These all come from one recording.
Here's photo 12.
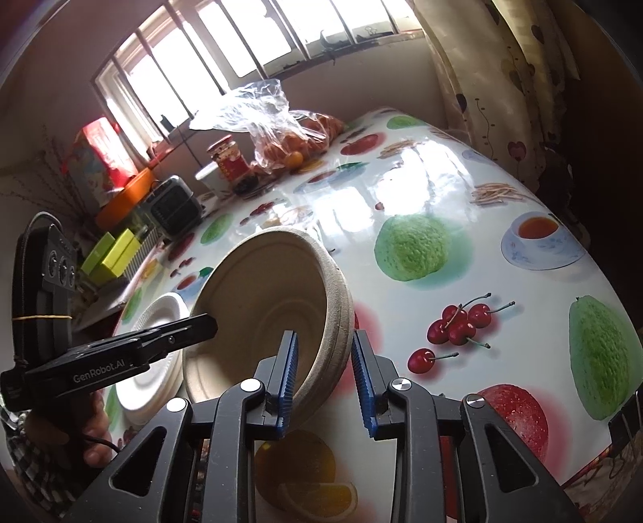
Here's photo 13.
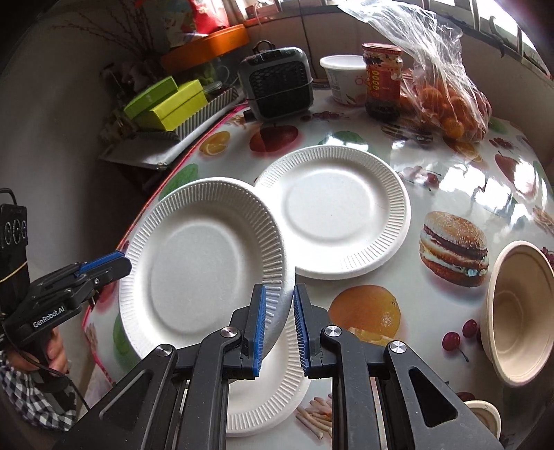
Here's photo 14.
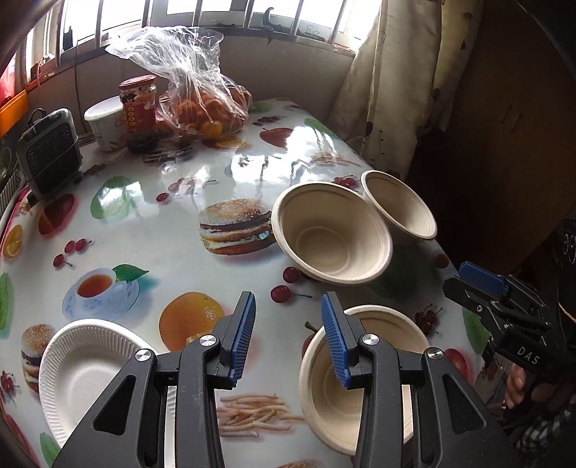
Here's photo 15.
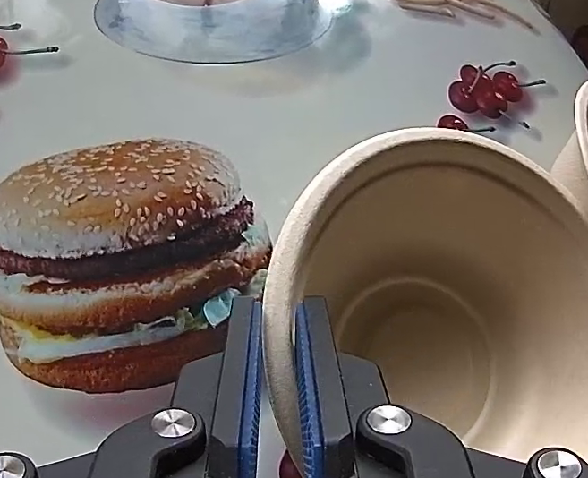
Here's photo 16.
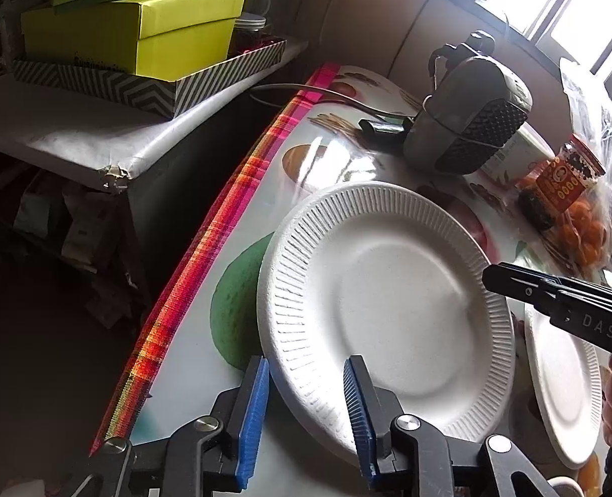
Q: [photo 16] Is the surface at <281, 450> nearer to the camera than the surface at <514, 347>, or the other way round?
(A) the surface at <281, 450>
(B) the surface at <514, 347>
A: (A) the surface at <281, 450>
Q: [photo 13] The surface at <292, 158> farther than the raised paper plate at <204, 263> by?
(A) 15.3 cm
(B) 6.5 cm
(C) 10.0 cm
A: (C) 10.0 cm
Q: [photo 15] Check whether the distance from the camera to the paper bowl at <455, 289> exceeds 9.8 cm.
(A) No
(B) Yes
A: (B) Yes
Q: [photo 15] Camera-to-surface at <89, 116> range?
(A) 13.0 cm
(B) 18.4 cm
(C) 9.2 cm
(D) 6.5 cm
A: (B) 18.4 cm
